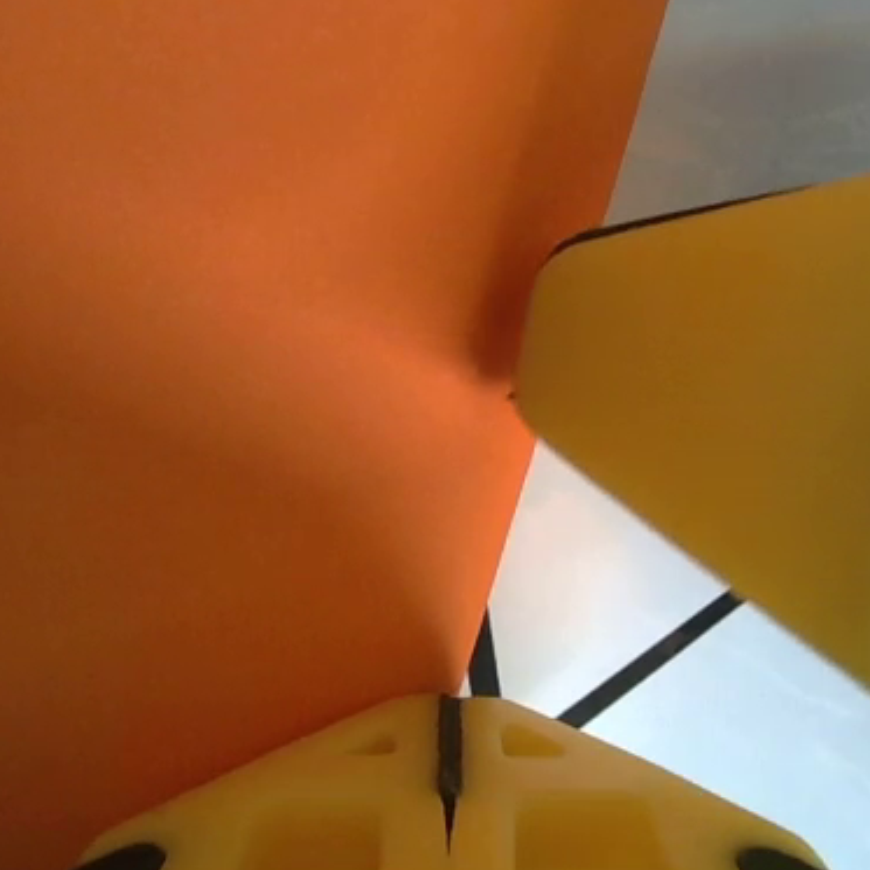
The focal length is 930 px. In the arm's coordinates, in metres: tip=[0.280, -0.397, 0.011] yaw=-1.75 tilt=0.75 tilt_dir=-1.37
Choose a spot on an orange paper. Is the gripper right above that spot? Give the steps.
Orange paper: at (117, 309)
Going straight down, the gripper lands at: (425, 726)
Error right in the picture ≈ -0.030 m
Error up in the picture ≈ 0.045 m
Picture right, in the arm's axes = (cos(yaw), sin(yaw)) = (cos(-1.75), sin(-1.75)) = (-0.178, -0.984)
Picture up, in the arm's axes = (-sin(yaw), cos(yaw)) = (0.984, -0.178)
Move = error right × picture right + error up × picture up = -0.030 × (-0.178, -0.984) + 0.045 × (0.984, -0.178) = (0.050, 0.022) m
New position = tip + move = (0.280, -0.397) + (0.050, 0.022) = (0.330, -0.375) m
Length of the move = √(0.050² + 0.022²) = 0.055 m
Lined up (within 0.02 m)? 0.055 ≥ 0.02, so no
